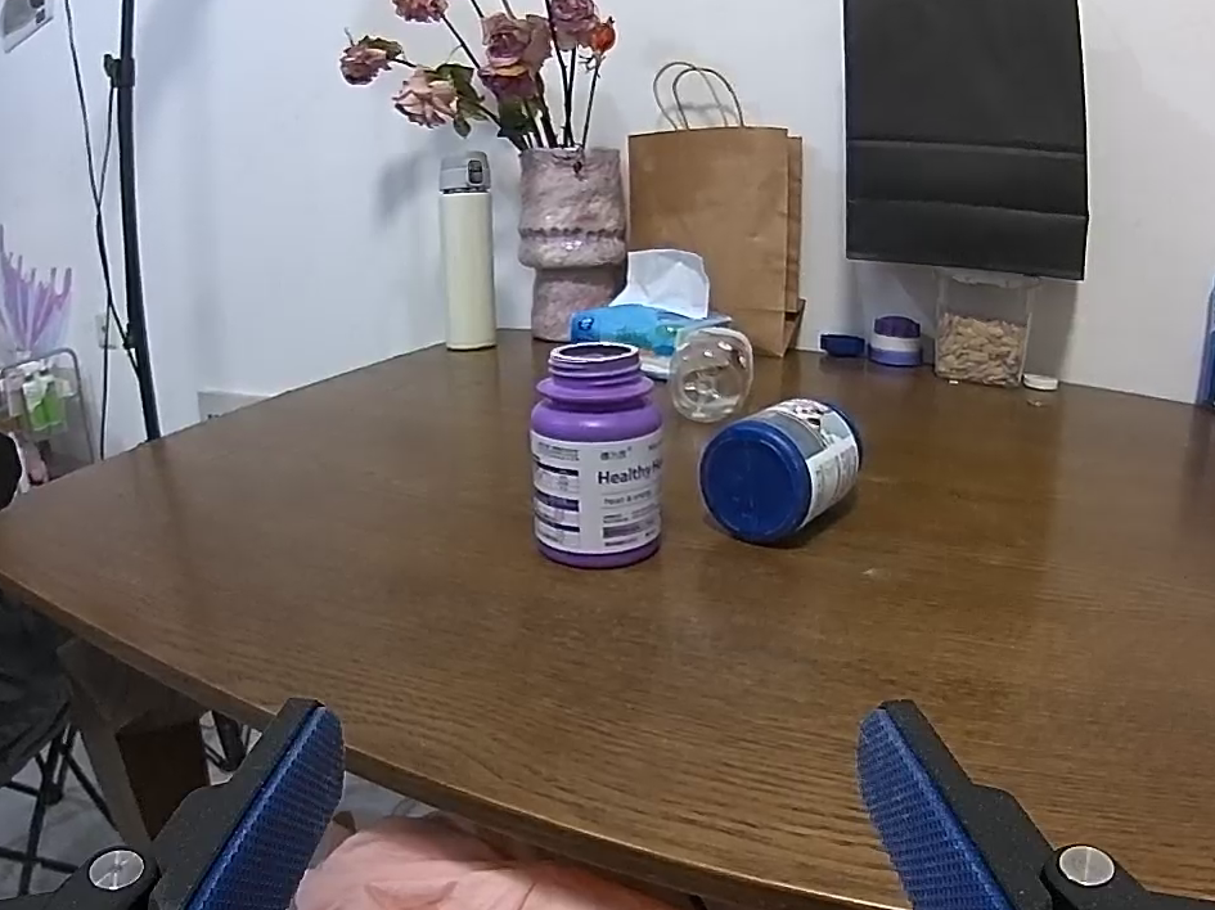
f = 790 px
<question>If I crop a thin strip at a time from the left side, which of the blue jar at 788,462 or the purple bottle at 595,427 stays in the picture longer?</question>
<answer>the blue jar</answer>
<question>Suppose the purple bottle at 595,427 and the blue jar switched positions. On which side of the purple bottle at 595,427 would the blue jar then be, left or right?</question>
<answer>left</answer>
